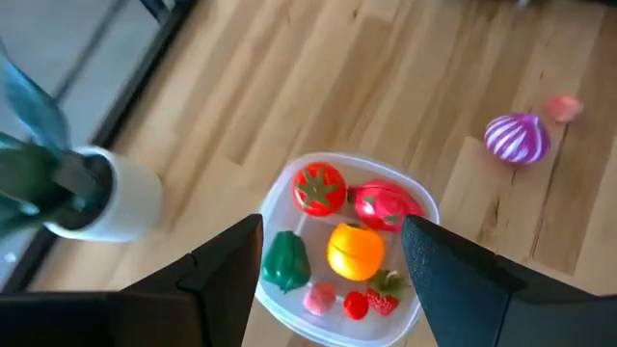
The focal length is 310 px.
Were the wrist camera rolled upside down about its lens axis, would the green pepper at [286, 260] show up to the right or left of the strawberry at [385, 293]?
right

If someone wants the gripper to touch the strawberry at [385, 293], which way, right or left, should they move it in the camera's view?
right

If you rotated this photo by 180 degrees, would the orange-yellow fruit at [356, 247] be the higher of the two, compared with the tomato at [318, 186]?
yes

